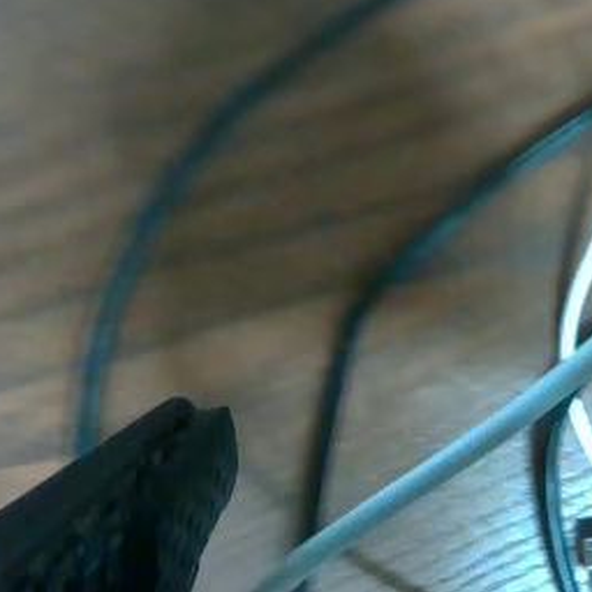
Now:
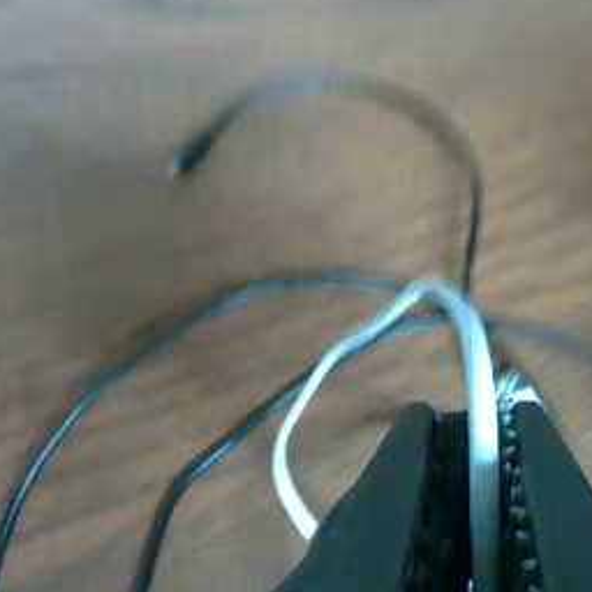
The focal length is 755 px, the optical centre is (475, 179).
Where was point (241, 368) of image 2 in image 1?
[461, 95]
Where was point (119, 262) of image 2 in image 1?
out of view
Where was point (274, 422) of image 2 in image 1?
[521, 192]
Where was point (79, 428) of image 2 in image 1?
[203, 183]
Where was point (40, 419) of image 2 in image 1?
[141, 165]
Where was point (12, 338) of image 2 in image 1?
[83, 28]
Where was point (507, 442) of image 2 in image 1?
on the gripper
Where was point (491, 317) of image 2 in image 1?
out of view
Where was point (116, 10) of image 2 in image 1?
out of view
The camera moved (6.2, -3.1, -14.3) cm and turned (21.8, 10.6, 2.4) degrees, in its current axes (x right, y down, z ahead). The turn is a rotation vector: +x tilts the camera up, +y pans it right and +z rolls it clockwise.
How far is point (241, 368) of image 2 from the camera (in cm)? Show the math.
In image 1: (461, 95)
Lens distortion: small
Without the rotation = (461, 95) rotated by (-21.8, -10.6, -2.4) degrees = (317, 394)
Parallax in x = 317 - 241 = 76 px
Pixels from centre = 317 - 475 = -158 px
Depth = (focal length * move right - pixels from centre * move ahead) / parallax = (755 * 6.2 - (-158) * (-14.3)) / 76 = (4681 - 2259.4) / 76 = 2421.6 / 76 = 31.9 cm
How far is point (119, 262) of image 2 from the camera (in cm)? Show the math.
In image 1: out of view, so can't triangulate
Depth by eye ~ 32.4 cm
